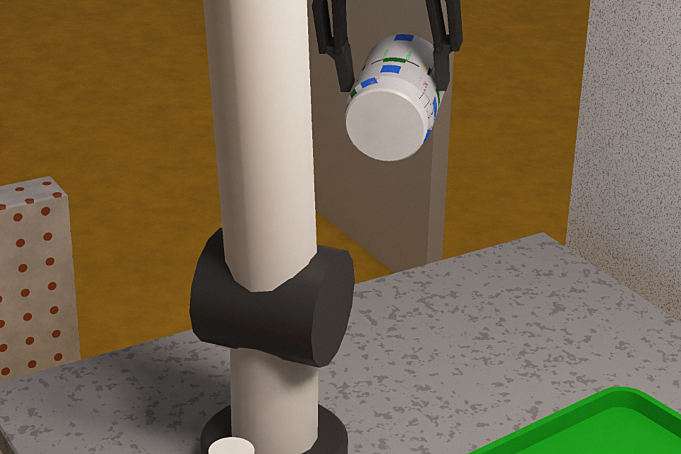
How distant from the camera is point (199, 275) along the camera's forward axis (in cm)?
110.3

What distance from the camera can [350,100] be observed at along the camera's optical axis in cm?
131.5

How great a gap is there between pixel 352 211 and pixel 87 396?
2.308 m

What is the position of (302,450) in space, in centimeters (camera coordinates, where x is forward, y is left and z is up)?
(116.9, 3.1, -18.5)

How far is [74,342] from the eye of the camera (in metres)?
2.754

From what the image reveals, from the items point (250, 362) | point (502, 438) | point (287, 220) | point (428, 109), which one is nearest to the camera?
point (287, 220)

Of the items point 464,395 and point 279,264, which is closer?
point 279,264

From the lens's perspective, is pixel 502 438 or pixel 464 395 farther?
pixel 464 395

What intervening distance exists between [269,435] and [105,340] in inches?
81.76

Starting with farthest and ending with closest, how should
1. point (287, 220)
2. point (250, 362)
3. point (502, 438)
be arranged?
1. point (502, 438)
2. point (250, 362)
3. point (287, 220)

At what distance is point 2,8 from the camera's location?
520.3 centimetres

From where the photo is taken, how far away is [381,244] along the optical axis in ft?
11.442

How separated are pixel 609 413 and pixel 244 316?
38.7cm

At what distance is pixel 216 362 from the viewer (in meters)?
1.355

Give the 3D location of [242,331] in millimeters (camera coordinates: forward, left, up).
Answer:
(1100, 76, -82)

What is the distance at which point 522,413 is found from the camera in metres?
1.288

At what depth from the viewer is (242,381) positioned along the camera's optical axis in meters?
1.137

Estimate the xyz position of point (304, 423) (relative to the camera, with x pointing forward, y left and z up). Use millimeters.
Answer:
(1159, 29, -162)

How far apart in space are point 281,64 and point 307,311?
200mm

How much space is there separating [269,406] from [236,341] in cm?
6.6

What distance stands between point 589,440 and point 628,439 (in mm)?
36

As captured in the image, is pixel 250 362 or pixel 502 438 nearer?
pixel 250 362

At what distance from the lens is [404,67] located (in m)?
1.312
